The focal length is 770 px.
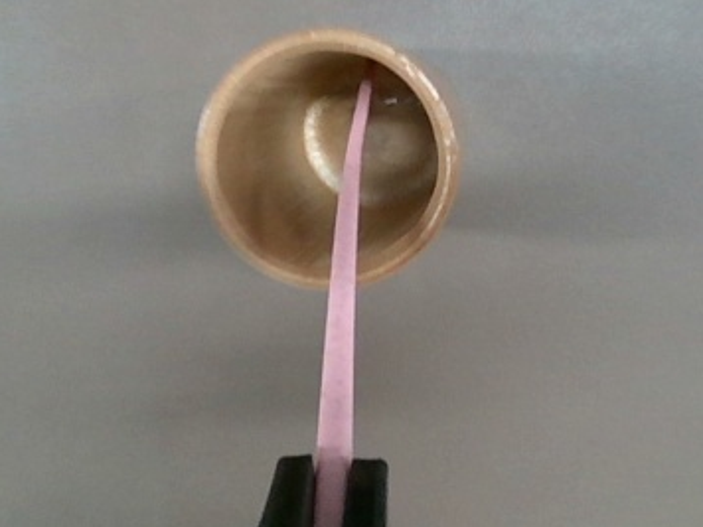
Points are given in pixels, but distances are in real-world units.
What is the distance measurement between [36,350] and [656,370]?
315 mm

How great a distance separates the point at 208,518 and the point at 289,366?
0.327ft

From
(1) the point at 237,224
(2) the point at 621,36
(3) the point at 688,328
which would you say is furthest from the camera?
(3) the point at 688,328

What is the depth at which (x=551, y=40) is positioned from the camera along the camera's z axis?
0.332 metres

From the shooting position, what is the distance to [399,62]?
0.756 feet

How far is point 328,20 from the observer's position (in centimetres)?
34.6

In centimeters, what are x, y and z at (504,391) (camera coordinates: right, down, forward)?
(7.5, 6.2, 37.5)

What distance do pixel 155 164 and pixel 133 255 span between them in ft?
0.158

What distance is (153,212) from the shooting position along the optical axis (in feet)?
1.256

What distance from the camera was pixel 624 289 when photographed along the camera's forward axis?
0.353 m

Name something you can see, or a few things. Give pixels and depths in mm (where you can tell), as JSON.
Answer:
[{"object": "cup", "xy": [326, 158], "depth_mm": 354}, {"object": "pale pink chopstick", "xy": [342, 318]}]

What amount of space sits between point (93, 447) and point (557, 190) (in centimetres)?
27.7

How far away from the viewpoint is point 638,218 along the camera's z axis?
34.4cm

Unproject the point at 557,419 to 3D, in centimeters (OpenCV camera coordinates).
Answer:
(10.1, 7.6, 37.4)

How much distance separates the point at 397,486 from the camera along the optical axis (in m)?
0.396

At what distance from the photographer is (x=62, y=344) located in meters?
0.409

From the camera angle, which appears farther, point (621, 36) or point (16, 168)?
point (16, 168)

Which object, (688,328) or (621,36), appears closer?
(621,36)
